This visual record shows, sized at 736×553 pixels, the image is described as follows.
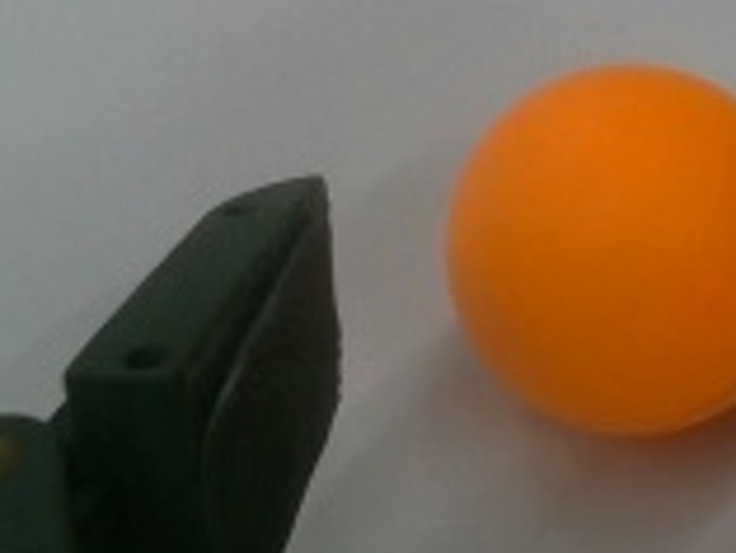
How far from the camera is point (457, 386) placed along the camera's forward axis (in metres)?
0.126

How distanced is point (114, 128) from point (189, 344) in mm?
87

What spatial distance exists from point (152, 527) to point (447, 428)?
5.7 cm

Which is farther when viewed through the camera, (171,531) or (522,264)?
(522,264)

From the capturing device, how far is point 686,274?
0.093m

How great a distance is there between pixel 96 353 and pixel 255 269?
0.049ft

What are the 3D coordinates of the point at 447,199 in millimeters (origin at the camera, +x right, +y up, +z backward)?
(11, 11, -139)

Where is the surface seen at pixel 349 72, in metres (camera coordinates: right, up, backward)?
(-0.002, 0.031, -0.153)

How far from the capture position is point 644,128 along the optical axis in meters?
0.094

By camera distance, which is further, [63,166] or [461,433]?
[63,166]

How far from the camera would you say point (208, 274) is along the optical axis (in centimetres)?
8.2

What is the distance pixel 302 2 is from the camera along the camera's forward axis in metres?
0.160

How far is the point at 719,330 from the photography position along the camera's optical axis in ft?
0.312

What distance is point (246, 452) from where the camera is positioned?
77 mm

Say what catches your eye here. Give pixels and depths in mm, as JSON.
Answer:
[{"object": "ball", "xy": [635, 246], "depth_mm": 93}]

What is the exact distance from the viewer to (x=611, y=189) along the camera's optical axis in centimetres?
9.3

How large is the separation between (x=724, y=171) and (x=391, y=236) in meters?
0.054

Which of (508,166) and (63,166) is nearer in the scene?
(508,166)
